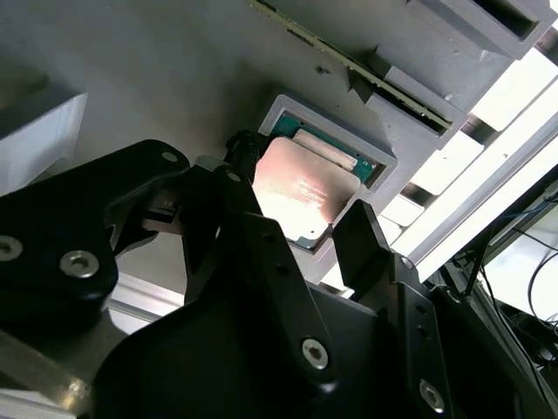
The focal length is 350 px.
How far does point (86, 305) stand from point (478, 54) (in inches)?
5.89

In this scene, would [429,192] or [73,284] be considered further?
[429,192]

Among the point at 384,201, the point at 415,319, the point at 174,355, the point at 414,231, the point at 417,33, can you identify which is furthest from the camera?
the point at 414,231

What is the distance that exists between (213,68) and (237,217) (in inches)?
2.76

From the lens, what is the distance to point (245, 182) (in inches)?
4.55

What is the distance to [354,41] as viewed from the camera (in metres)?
0.128

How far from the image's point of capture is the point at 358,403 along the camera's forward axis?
0.220 ft

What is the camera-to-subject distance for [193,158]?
0.156 m

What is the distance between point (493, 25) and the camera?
0.343ft

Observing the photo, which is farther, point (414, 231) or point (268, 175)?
point (414, 231)

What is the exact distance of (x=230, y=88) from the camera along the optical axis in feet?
0.454

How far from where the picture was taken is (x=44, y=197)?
7.6 cm

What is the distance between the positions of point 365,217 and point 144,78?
0.105 metres

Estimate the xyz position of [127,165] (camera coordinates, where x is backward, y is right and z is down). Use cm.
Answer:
(-9.7, -4.2, -1.2)

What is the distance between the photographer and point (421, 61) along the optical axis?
13.1 cm

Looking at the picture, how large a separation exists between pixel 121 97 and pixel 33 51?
0.113ft

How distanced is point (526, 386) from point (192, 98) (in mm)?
144

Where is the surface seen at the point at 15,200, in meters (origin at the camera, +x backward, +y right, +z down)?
(-0.073, -0.056, -0.001)

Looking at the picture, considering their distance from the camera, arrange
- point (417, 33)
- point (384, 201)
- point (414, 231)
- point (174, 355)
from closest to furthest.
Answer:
point (174, 355), point (417, 33), point (384, 201), point (414, 231)

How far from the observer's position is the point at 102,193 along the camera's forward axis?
0.084m

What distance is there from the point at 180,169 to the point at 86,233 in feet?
0.132

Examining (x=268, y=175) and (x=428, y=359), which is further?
(x=268, y=175)

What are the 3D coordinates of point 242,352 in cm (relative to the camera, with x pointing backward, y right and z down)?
(-6.8, -0.7, 2.9)
